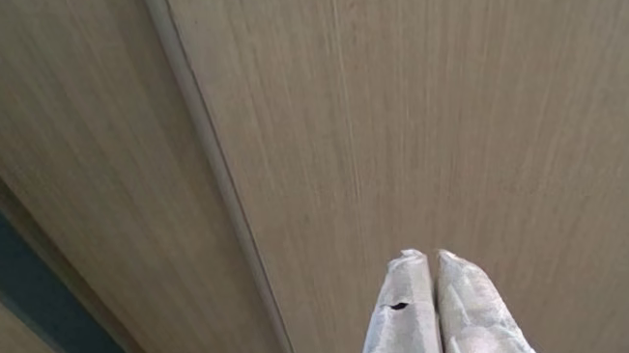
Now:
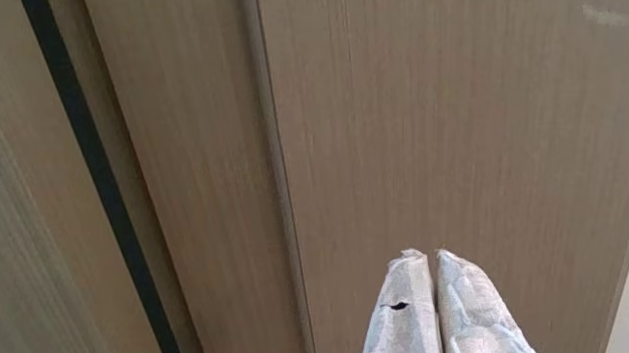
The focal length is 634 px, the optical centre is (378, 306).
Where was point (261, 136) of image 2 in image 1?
[155, 57]
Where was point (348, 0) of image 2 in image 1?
out of view
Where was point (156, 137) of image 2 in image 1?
out of view
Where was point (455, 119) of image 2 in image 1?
[522, 33]
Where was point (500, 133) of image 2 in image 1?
[600, 55]
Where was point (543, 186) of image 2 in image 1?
out of view
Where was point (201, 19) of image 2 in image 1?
out of view
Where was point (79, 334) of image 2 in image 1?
out of view
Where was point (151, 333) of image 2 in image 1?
[37, 345]
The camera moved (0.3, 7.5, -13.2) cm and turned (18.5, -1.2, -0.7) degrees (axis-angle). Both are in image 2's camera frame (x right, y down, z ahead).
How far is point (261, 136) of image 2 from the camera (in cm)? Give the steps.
In image 1: (155, 57)
Lens distortion: small
With the camera's turn undone = (155, 57) rotated by (-18.5, 1.2, 0.7) degrees = (186, 272)
Parallax in y = 272 - 136 = 136 px
Pixels from centre = 272 - 306 = -34 px
Depth = (focal length · move down - pixels from centre · move ahead) / parallax = (634 · 7.5 - (-34) · (-13.2)) / 136 = (4755 - 448.8) / 136 = 4306.2 / 136 = 31.7 cm
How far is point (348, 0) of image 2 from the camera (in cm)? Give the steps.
In image 1: out of view, so can't triangulate
Estimated depth ≈ 25.7 cm
